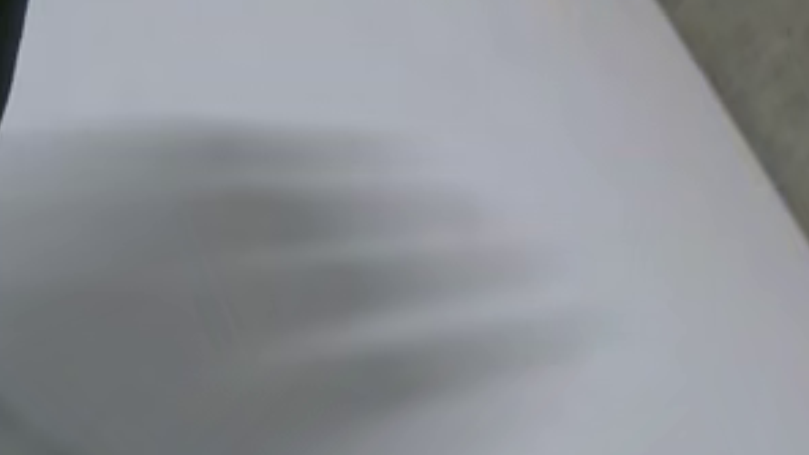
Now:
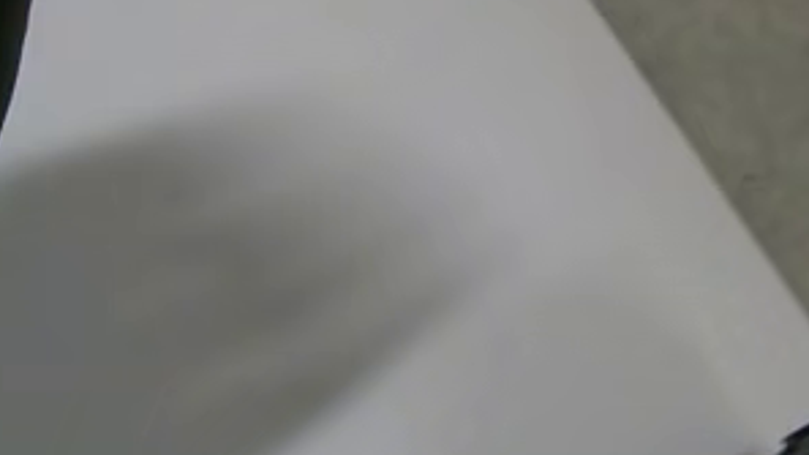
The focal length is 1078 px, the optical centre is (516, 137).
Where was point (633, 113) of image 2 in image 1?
out of view
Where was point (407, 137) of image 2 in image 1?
out of view
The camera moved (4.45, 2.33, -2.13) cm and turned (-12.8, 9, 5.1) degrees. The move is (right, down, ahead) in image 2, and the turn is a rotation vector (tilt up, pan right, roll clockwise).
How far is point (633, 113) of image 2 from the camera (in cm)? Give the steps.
Match in image 1: out of view, so can't triangulate
Depth by eye ≈ 59.7 cm
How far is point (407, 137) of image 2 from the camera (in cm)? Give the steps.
Match in image 1: out of view, so can't triangulate
Depth by eye ≈ 38.0 cm
